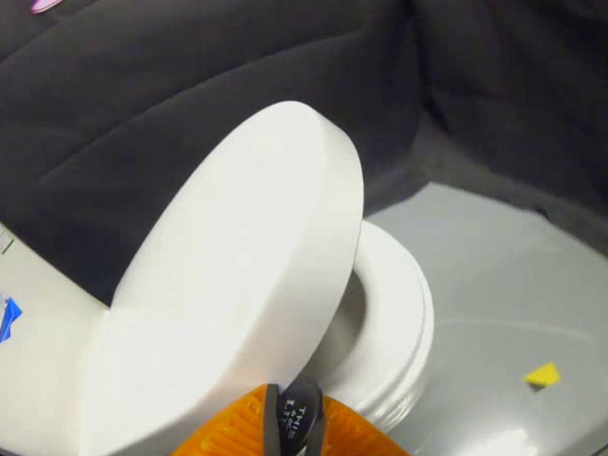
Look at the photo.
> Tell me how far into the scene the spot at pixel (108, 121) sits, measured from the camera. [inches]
26.6 in
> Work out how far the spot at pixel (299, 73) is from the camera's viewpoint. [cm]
76.2 cm
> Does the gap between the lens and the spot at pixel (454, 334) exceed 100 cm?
No
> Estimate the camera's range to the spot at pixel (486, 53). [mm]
592 mm
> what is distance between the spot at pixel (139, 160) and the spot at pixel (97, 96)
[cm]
22.4 cm
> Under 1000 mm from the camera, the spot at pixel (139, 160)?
Yes
